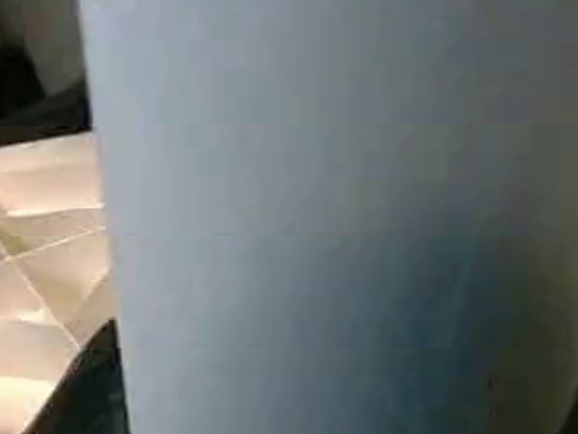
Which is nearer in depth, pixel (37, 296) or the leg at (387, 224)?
leg at (387, 224)
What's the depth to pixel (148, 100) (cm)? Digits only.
5.0
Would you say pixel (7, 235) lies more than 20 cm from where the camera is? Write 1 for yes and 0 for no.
1
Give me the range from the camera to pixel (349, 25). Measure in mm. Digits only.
42
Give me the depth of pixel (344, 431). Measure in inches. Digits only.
2.1
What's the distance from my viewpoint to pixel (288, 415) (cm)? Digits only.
5.4
